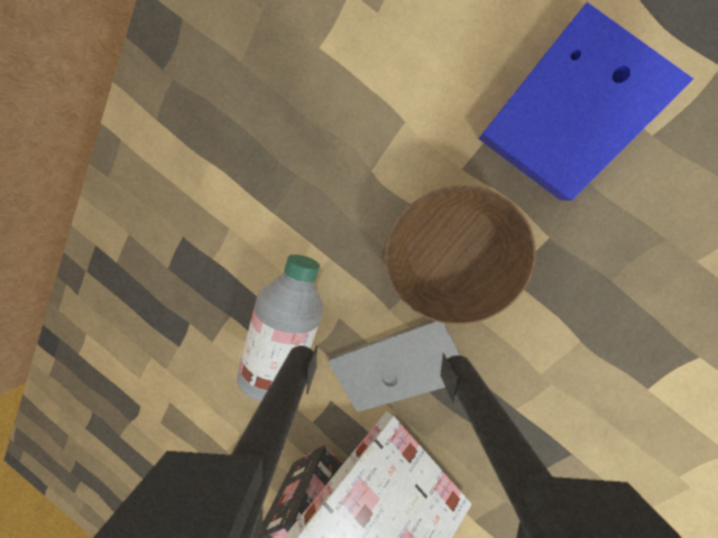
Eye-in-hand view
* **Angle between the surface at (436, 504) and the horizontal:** 42 deg
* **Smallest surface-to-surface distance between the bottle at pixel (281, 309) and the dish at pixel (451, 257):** 2.5 inches
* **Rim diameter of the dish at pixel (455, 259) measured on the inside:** 4.0 inches
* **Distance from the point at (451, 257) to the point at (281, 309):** 6.0 inches
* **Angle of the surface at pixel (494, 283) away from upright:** 30 deg
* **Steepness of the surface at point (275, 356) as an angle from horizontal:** 20 deg
